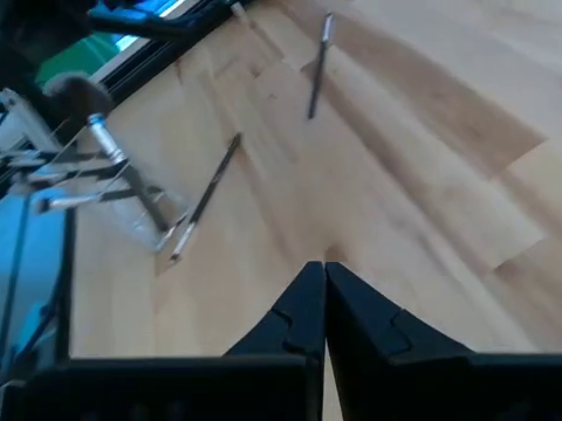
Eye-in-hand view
Judge whether pixel (48,130) lies more than 70 centimeters away from the camera. Answer yes or no.
=> no
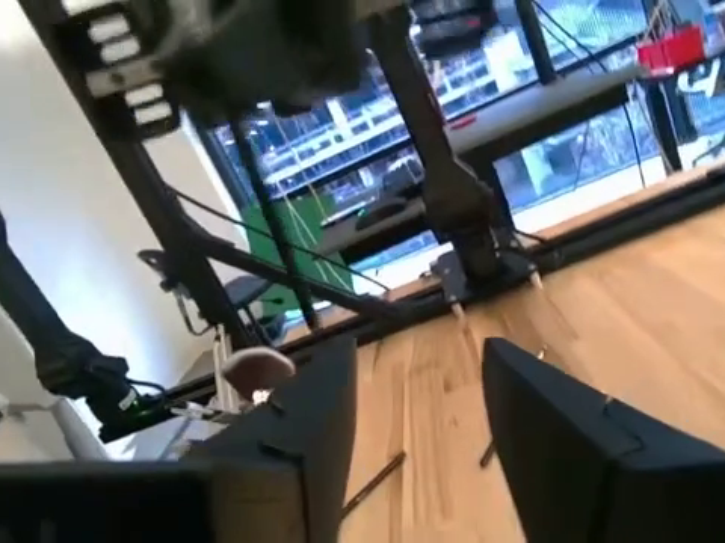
Judge whether pixel (626,240) lies more than 96 centimeters away from the camera. Answer yes or no.
=> no
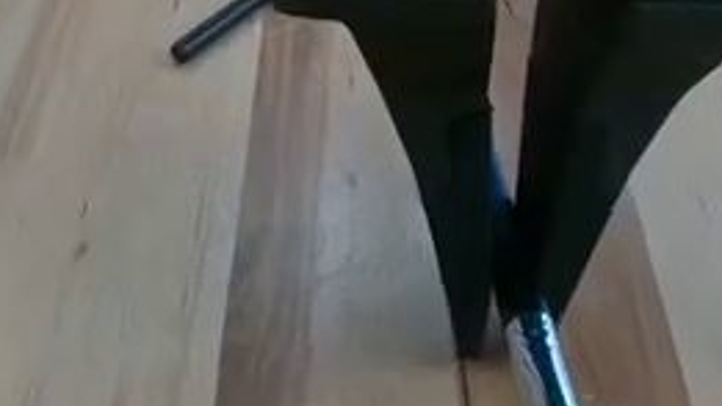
Judge whether pixel (363,241) lies more than 10 centimeters away from the camera. Answer yes or no.
=> yes
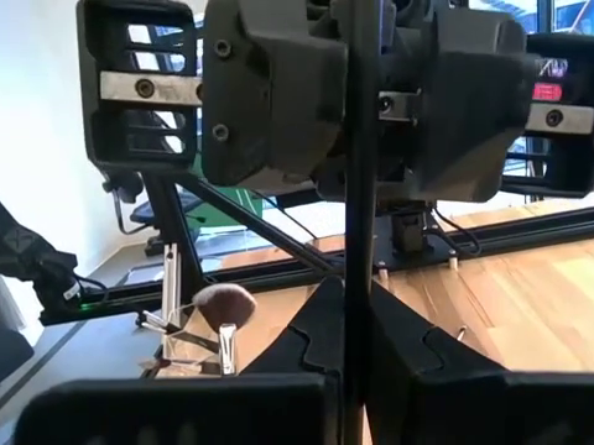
Judge whether pixel (385,408) lies more than 4 centimeters away from the camera. Answer yes or no.
=> yes
